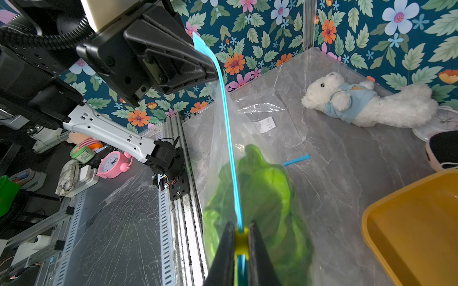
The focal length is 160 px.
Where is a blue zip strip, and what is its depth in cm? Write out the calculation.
Pixel: (306, 157)
Opposite edges: (283, 164), (309, 156)
Size in pixels = √((309 − 283)² + (164 − 156)²) = 27 px
Physical size ≈ 8.2 cm
Distance from the camera = focal length × physical size / size in pixels = 160 × 8.2 / 27 = 48.6 cm
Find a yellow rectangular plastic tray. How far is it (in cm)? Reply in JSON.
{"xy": [411, 222], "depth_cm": 34.3}
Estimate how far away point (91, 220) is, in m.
0.615
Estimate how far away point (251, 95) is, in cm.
72.6
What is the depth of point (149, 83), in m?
0.180
